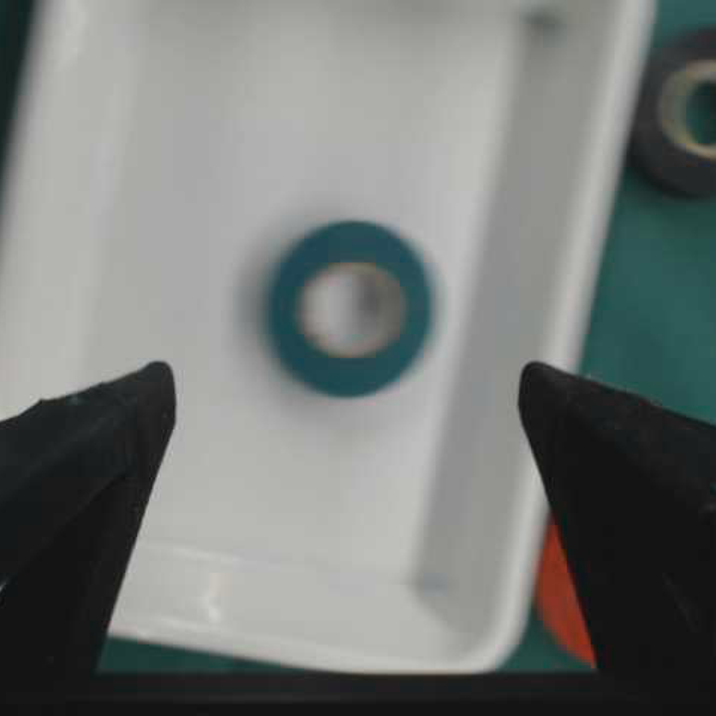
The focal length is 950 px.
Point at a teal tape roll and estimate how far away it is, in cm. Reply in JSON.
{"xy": [360, 246], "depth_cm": 38.4}
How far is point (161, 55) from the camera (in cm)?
40.5
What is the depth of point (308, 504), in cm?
40.4
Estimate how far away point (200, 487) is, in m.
0.405
